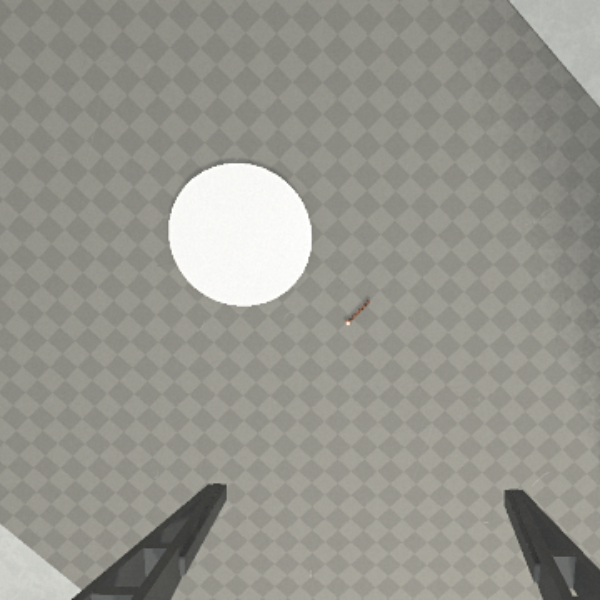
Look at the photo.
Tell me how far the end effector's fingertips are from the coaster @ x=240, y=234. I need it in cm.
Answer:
30.6
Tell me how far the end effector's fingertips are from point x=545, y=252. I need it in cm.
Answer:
31.8
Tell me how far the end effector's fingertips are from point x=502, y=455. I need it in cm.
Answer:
33.6
